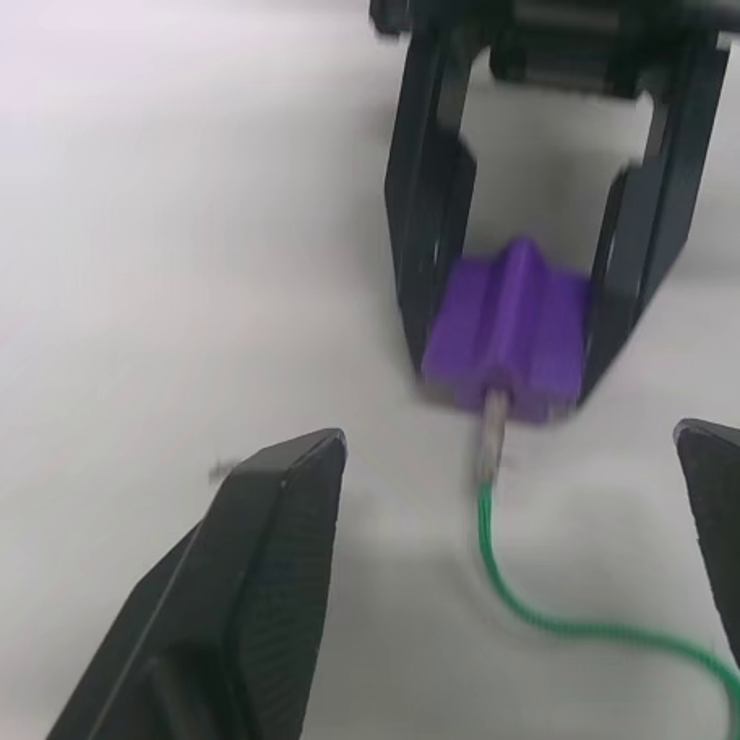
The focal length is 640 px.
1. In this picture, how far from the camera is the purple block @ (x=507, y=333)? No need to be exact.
about 12 cm
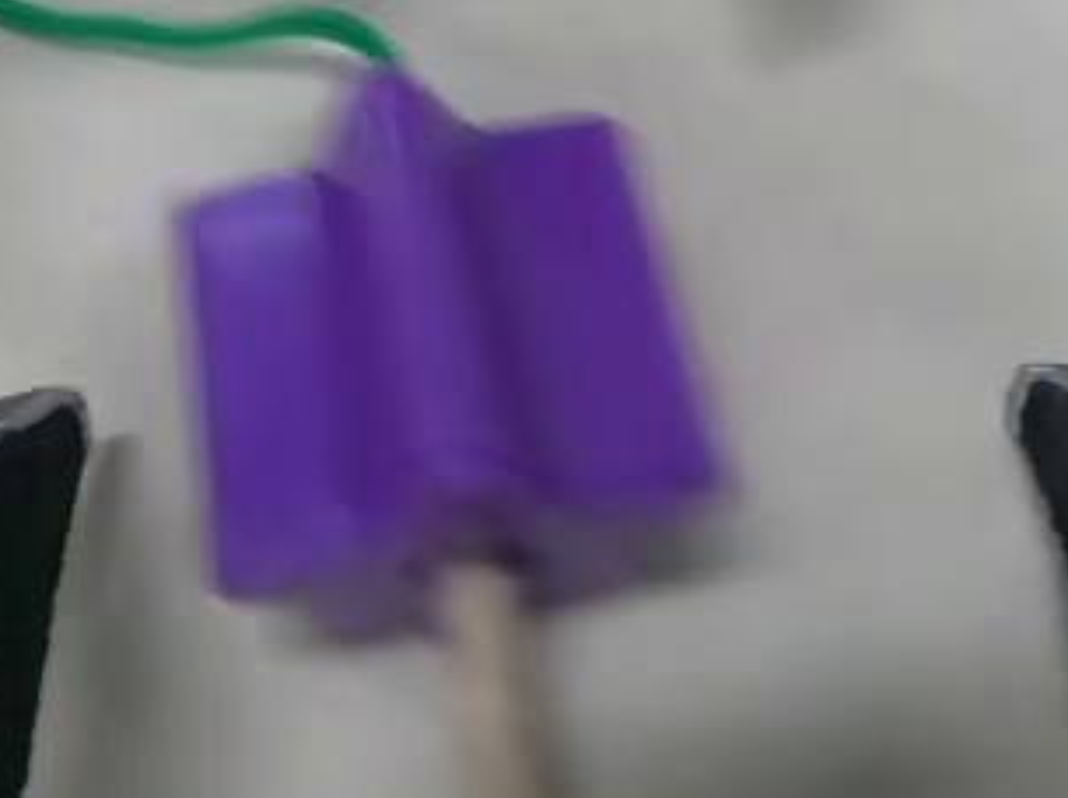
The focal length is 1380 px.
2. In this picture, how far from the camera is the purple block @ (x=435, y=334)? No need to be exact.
about 9 cm
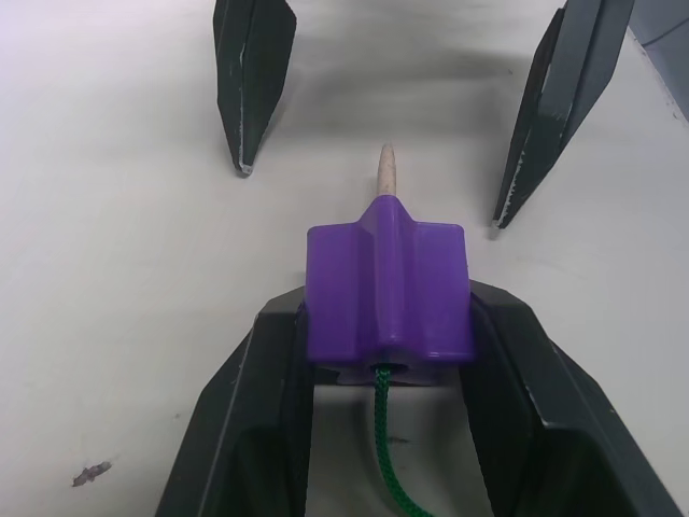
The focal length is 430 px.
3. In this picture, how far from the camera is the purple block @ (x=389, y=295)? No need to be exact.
about 7 cm
